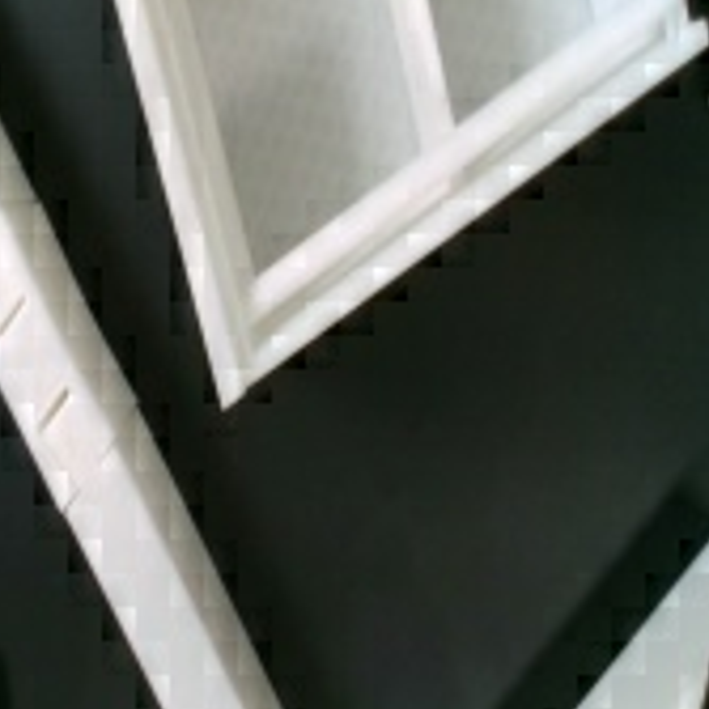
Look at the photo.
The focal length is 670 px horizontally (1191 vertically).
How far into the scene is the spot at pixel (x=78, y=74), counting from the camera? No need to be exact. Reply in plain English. Depth: 0.22 meters.
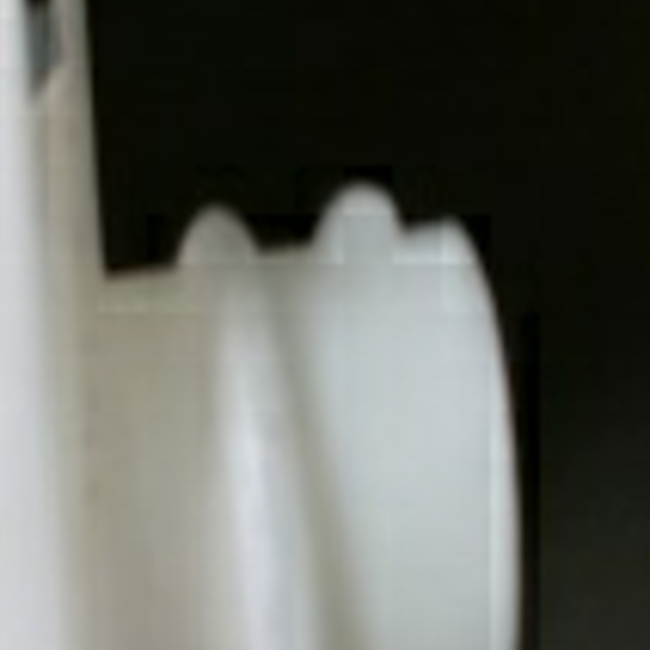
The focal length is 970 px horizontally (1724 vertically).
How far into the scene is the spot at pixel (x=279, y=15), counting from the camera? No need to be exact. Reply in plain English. Depth: 0.09 meters.
